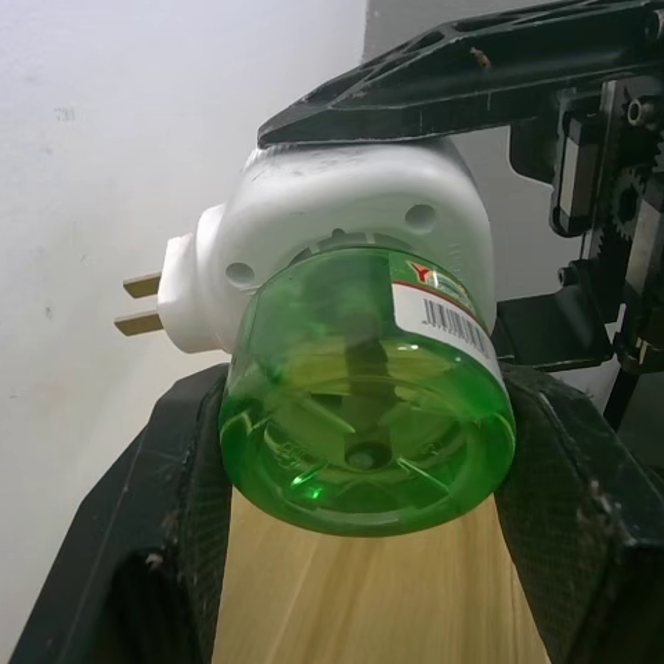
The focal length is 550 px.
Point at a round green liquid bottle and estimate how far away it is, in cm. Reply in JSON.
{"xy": [368, 421], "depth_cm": 7.4}
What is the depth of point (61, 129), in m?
0.208
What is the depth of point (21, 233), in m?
0.199
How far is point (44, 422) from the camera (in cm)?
22.8
